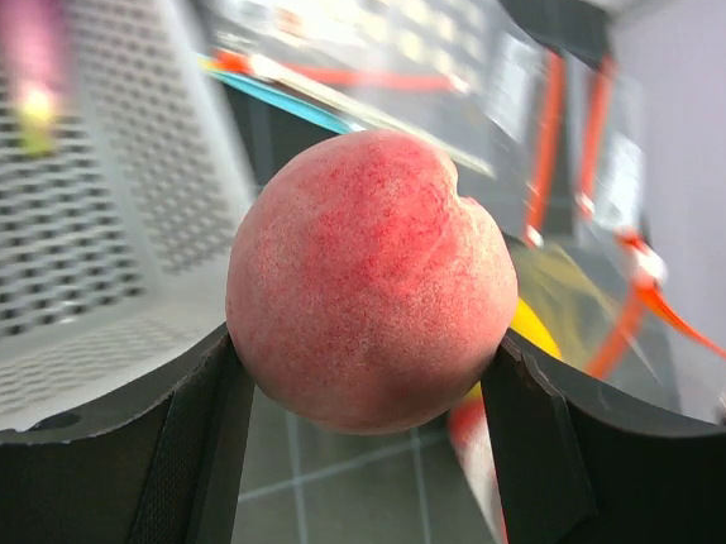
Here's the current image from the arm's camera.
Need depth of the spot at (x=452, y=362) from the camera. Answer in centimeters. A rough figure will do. 10
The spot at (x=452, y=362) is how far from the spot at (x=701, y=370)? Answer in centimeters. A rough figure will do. 74
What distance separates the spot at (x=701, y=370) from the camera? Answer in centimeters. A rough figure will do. 67
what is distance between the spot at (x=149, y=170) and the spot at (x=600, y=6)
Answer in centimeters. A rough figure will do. 71
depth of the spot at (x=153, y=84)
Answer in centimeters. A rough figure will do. 27
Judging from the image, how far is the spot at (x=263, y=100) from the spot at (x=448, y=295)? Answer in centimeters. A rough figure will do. 34
